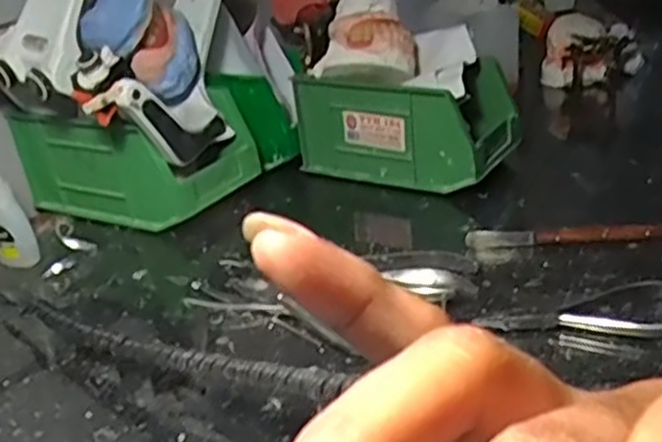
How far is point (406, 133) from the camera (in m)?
0.61
